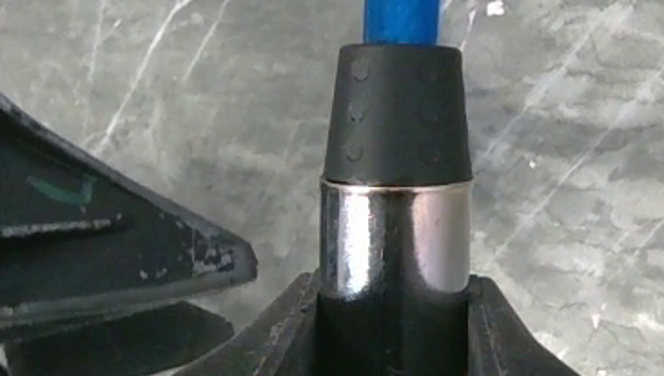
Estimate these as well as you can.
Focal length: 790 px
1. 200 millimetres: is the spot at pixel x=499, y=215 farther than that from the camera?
yes
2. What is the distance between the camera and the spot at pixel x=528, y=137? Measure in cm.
27.6
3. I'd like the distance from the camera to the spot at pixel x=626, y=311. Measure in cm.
25.0
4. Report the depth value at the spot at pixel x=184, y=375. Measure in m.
0.096
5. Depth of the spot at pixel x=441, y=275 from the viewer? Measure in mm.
122
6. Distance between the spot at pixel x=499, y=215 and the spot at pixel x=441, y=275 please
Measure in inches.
6.5
